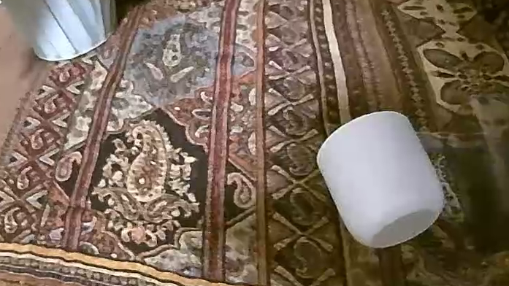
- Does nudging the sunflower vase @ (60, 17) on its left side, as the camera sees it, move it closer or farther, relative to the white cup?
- closer
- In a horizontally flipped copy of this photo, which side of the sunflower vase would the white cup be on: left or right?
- left
